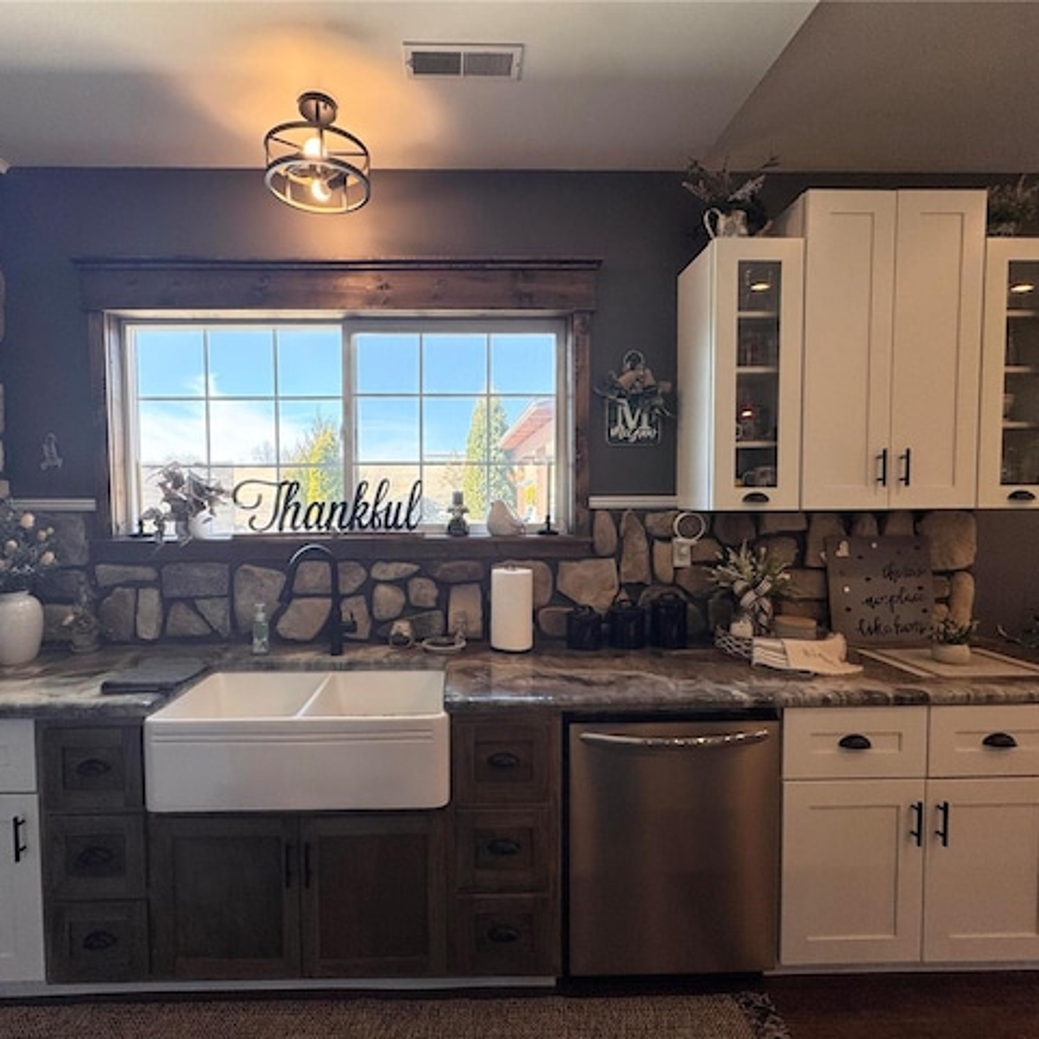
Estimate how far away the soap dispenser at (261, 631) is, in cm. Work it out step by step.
Edges: (260, 601), (260, 655)
Real size ≈ 19.6 cm
Apparent size = 655 − 601 = 54 px
Focal length ≈ 570 px
Distance = focal length × real size / apparent size = 570 × 19.6 / 54 = 206.9 cm
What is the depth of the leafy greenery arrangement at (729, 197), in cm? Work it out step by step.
Edges: (681, 183), (766, 183)
Real size ≈ 30.6 cm
Apparent size = 766 − 681 = 85 px
Distance = focal length × real size / apparent size = 570 × 30.6 / 85 = 205.2 cm
